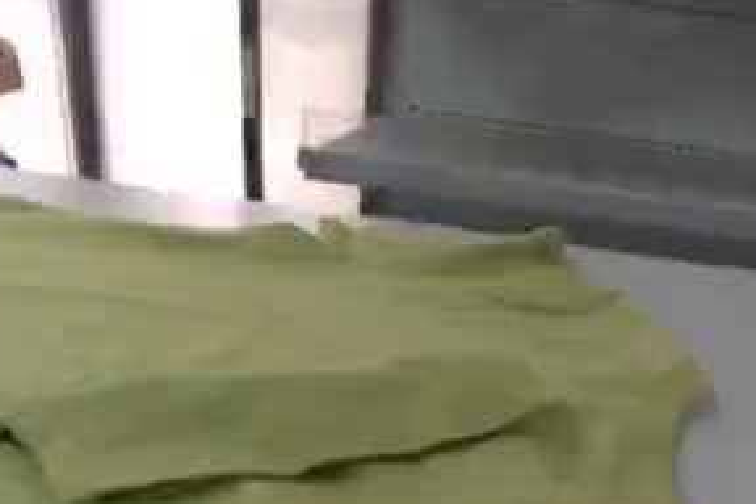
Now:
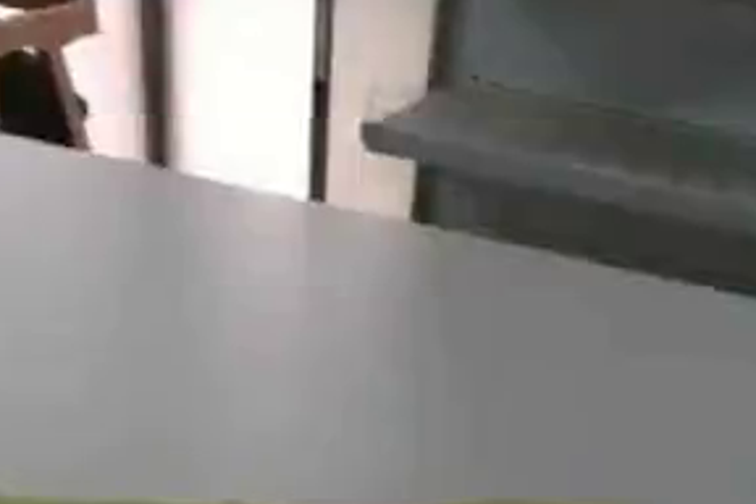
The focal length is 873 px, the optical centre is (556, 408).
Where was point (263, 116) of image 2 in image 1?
[200, 164]
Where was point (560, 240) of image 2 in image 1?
hidden
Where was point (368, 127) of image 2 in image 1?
[305, 153]
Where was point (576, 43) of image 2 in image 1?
[511, 64]
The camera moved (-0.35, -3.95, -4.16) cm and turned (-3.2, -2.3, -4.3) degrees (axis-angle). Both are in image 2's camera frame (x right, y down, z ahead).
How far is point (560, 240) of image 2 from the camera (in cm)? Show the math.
Same point in image 1: hidden, so can't triangulate
Estimated depth ≈ 151.1 cm
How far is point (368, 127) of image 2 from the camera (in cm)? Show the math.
Same point in image 1: (305, 153)
Lens distortion: small
Without the rotation = (305, 153) rotated by (3.2, 2.3, 4.3) degrees = (360, 85)
Disparity in y = 85 - 127 = -42 px
Pixels from centre = 85 - 408 = -323 px
Depth = (focal length * move down - pixels from centre * move ahead) / disparity = (873 * (-3.95) - (-323) * (-4.16)) / (-42) = (-3448.35 - 1343.68) / (-42) = -4792.03 / (-42) = 114.1 cm
